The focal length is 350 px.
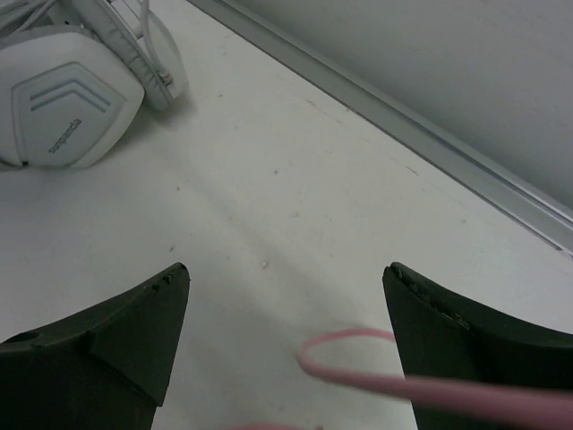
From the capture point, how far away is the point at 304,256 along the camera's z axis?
0.836 ft

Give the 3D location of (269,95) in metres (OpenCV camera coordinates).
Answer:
(-0.021, -0.117, 0.337)

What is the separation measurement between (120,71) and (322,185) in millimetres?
171

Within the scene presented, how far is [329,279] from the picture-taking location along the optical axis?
0.25 meters

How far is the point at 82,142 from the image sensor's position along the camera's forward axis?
26.2cm

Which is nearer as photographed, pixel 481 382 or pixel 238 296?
pixel 481 382

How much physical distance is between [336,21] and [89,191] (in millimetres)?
295

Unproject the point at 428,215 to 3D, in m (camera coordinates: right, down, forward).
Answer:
(0.106, -0.002, 0.271)

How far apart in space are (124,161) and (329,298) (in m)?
0.21

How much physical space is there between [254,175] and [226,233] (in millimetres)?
57

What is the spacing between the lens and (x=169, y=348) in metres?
0.12

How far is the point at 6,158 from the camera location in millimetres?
253

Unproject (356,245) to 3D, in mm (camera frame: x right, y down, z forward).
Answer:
(48, 20, 259)

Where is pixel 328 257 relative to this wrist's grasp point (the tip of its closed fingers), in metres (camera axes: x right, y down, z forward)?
(0.029, 0.006, 0.106)

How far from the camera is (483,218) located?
10.67 inches

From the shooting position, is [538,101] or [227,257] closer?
[227,257]

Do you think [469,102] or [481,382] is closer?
[481,382]

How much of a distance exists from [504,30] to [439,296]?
0.852ft

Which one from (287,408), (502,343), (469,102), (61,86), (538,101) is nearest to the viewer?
(502,343)

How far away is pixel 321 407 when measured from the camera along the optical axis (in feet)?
0.68

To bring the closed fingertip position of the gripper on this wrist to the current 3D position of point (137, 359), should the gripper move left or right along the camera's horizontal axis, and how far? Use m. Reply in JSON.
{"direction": "left", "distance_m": 0.041}

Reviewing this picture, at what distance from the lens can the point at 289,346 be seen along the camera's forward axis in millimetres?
224

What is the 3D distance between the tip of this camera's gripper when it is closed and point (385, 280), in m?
0.04

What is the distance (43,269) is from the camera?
0.826 feet

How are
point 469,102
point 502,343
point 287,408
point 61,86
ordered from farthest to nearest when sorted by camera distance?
point 469,102, point 61,86, point 287,408, point 502,343

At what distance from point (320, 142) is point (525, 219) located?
0.591ft

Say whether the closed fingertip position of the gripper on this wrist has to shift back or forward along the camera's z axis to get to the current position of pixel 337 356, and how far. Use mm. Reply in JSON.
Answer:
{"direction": "forward", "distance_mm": 72}
